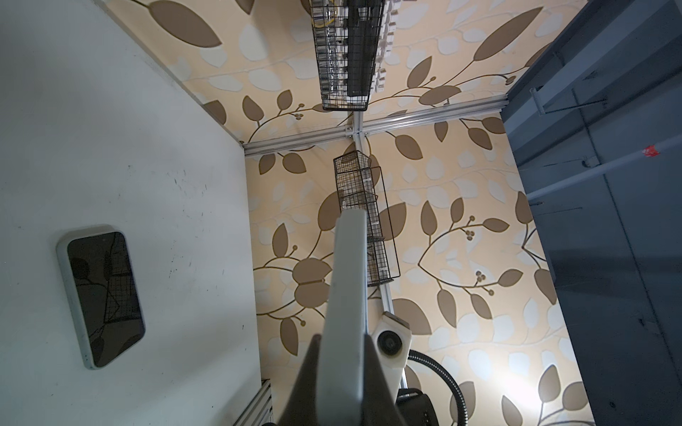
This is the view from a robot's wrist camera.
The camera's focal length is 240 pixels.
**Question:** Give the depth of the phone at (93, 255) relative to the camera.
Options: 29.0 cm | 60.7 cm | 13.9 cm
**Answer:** 29.0 cm

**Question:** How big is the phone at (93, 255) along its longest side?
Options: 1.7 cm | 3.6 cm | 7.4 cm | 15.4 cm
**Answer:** 15.4 cm

